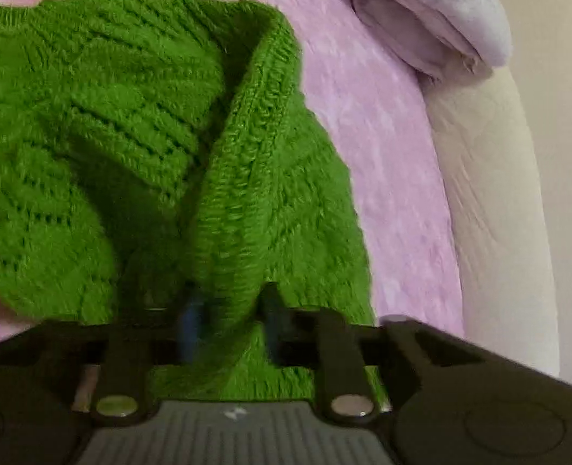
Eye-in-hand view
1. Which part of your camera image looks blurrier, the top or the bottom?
The bottom looks blurrier.
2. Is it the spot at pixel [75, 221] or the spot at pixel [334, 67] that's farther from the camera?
The spot at pixel [334, 67].
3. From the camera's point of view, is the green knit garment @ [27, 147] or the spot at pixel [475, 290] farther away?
The spot at pixel [475, 290].
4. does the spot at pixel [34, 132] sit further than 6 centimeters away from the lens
Yes.
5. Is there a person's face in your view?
No, there isn't.
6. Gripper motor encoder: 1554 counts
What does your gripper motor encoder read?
My gripper motor encoder reads 1554 counts.
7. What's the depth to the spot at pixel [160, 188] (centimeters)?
15 centimeters.
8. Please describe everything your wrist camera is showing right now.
A green knitted item with an openwork pattern lies on a mottled pink surface, with a raised fold running down it. Dark gripper parts cross the bottom of the view. Along the right side there is a cream padded shape, with a bundle of pale purple fabric near the top.
